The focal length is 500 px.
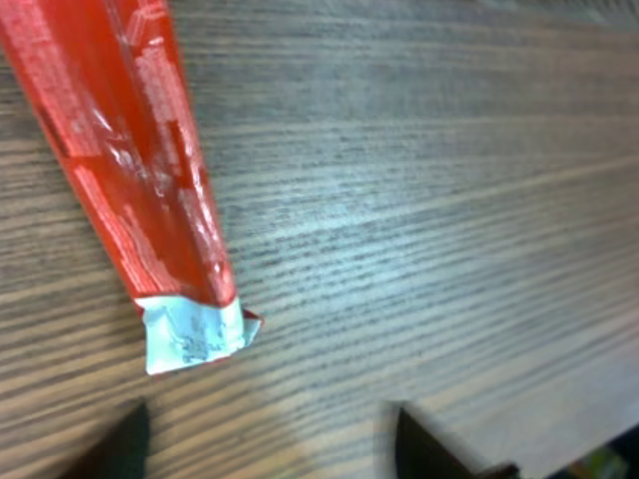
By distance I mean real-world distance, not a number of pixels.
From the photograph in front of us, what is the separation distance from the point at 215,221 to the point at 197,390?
0.225 ft

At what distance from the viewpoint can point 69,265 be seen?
4.31 inches

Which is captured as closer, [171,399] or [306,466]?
[171,399]

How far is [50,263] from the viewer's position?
107 mm

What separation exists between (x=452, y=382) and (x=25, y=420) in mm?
178

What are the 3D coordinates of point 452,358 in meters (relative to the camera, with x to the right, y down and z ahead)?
(0.058, 0.052, 0.222)

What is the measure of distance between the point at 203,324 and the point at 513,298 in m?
0.15

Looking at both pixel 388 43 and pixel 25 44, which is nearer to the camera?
pixel 25 44

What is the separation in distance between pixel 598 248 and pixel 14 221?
23.8 centimetres

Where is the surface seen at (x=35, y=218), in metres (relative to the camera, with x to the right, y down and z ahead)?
(-0.061, -0.005, 0.100)

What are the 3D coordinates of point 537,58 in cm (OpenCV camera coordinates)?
(6.6, -5.5, 15.6)

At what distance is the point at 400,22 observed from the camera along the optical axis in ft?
0.41

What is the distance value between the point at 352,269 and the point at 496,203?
0.199 ft

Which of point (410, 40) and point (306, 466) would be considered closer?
point (410, 40)

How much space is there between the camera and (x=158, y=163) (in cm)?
9.5

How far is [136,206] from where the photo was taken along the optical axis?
9.7cm

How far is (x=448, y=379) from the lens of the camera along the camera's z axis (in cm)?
22.9

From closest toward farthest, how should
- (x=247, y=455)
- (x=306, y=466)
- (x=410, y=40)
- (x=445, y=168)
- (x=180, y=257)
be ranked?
(x=180, y=257) < (x=410, y=40) < (x=445, y=168) < (x=247, y=455) < (x=306, y=466)

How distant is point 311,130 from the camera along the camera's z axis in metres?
0.13

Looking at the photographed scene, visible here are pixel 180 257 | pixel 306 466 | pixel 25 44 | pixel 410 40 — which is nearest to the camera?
pixel 25 44

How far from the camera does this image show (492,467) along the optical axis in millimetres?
316

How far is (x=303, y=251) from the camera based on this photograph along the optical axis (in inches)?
5.73

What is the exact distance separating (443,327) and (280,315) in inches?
3.22
